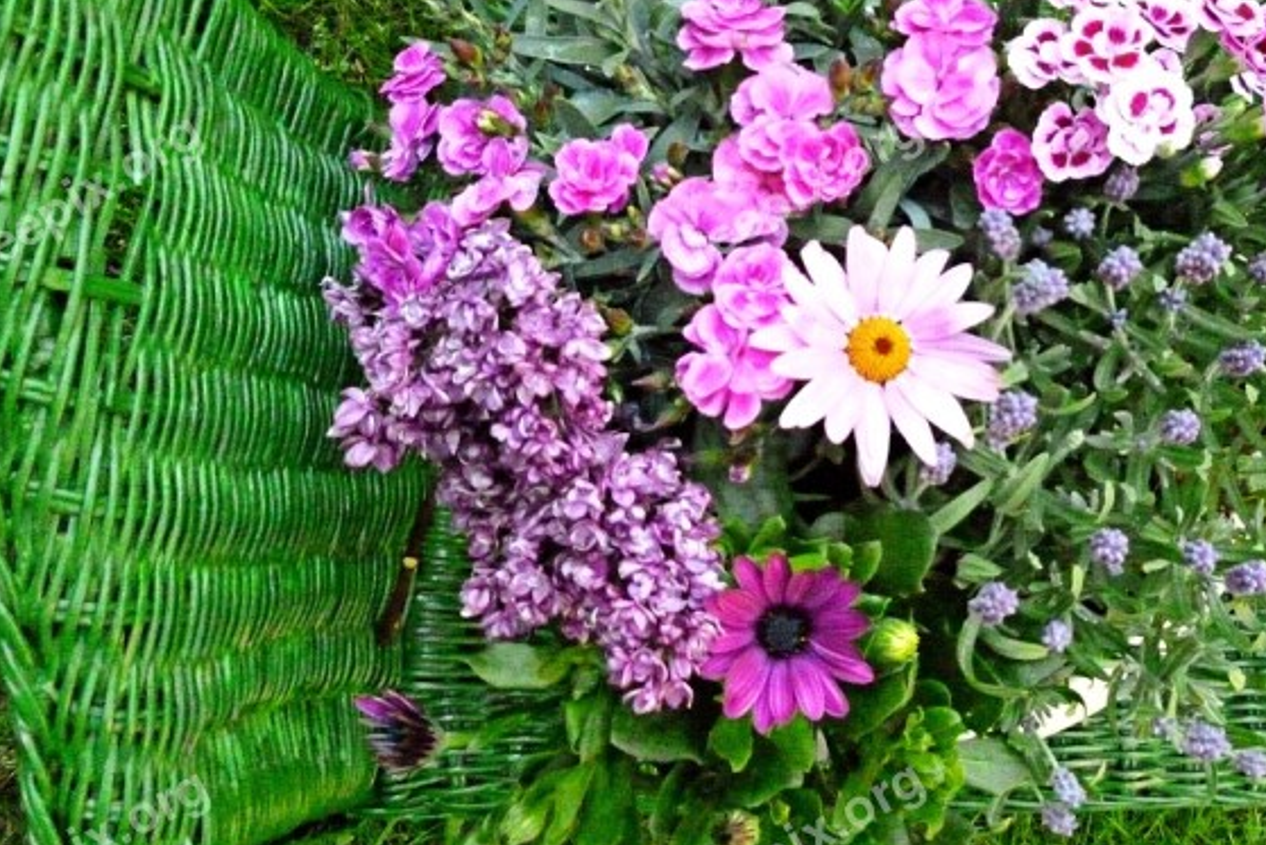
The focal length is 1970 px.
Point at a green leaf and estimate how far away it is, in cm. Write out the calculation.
Location: (522, 664)
Opposite edges: (467, 664), (576, 662)
Apparent size = √((576 - 467)² + (664 - 662)²) = 109 px
True size ≈ 3.2 cm
Depth = focal length · true size / apparent size = 1970 · 3.2 / 109 = 57.8 cm
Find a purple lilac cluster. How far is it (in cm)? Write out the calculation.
Location: (526, 449)
Opposite edges: (363, 209), (689, 703)
Apparent size = √((689 - 363)² + (703 - 209)²) = 592 px
True size ≈ 16.7 cm
Depth = focal length · true size / apparent size = 1970 · 16.7 / 592 = 55.6 cm
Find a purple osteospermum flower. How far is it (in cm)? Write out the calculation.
Location: (787, 644)
Opposite edges: (780, 726), (784, 553)
Apparent size = √((784 - 780)² + (726 - 553)²) = 173 px
True size ≈ 5.0 cm
Depth = focal length · true size / apparent size = 1970 · 5.0 / 173 = 56.9 cm
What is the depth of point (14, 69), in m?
0.54
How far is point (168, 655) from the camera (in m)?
0.57
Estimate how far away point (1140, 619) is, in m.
0.61
